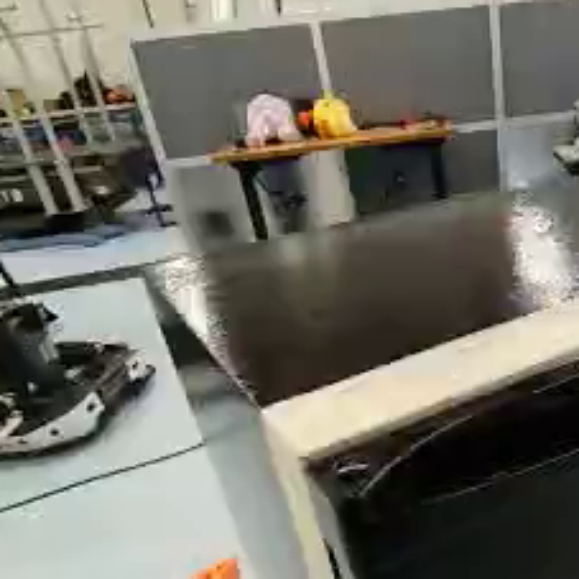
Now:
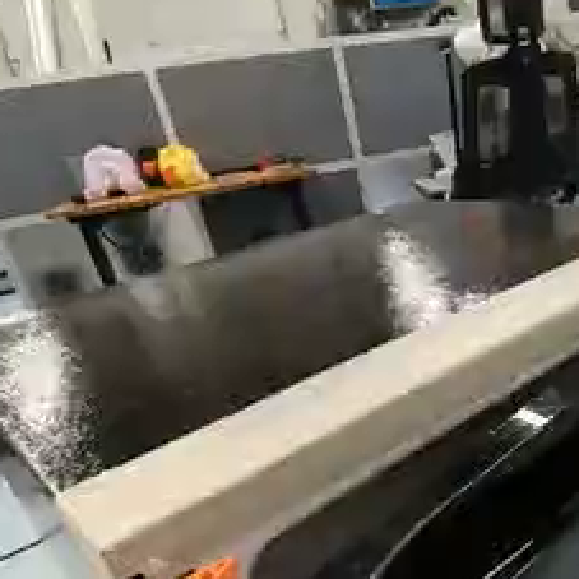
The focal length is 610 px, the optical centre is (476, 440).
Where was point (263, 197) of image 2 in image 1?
[404, 153]
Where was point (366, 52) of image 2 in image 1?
[521, 10]
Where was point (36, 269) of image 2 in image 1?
[198, 207]
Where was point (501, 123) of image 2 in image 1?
out of view
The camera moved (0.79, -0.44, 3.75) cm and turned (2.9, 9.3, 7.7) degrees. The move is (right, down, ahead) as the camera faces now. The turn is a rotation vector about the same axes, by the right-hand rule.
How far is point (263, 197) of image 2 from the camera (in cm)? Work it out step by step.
Match in image 1: (404, 153)
Lens distortion: small
Corrected for the turn = (404, 153) rotated by (-2.9, -9.3, -7.7) degrees = (267, 199)
Parallax in x = 267 − 263 = 4 px, too small to triangulate
Estimated depth ≈ 291.1 cm
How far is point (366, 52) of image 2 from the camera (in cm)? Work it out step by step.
Match in image 1: (521, 10)
Lens distortion: small
Corrected for the turn = (521, 10) rotated by (-2.9, -9.3, -7.7) degrees = (368, 56)
Parallax in y = 56 − 52 = 4 px, too small to triangulate
Estimated depth ≈ 287.8 cm
